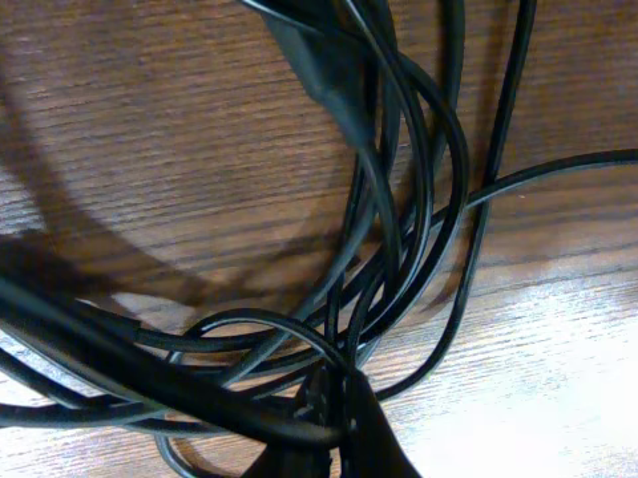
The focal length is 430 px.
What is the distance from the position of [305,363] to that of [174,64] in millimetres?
82

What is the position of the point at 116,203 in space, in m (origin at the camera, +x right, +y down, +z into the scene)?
(-0.047, -0.008, 0.102)

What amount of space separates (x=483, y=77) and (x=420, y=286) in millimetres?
54

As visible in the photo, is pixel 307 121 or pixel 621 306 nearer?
pixel 307 121

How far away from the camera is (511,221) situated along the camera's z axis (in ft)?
0.39

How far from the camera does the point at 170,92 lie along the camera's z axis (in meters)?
0.09

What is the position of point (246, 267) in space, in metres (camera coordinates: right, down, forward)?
(-0.019, 0.007, 0.114)

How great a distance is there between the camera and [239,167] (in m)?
0.10

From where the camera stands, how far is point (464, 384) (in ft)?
0.47

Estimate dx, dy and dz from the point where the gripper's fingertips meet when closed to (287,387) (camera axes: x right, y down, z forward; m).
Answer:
(-0.014, 0.009, 0.029)

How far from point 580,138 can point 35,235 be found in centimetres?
13.8

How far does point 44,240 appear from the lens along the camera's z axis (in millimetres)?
104

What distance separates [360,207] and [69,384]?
0.294ft

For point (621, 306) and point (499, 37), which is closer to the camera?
point (499, 37)

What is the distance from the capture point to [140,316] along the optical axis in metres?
0.12

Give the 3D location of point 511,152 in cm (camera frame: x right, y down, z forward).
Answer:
(5.0, -2.3, 11.0)

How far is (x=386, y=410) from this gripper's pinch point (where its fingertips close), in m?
0.06

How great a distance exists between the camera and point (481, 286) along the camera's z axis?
0.13 meters

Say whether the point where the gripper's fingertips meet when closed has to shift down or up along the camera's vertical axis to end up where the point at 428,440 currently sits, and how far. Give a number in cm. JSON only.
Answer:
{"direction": "down", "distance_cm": 3.8}

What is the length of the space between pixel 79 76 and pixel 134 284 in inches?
1.95

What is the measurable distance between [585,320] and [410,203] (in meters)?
0.08

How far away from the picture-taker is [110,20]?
8.7 cm

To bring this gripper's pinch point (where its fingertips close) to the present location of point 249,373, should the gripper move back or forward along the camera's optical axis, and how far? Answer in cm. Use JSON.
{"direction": "forward", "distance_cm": 2.6}

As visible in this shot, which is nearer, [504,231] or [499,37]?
[499,37]

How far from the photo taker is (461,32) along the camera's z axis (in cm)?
9.4
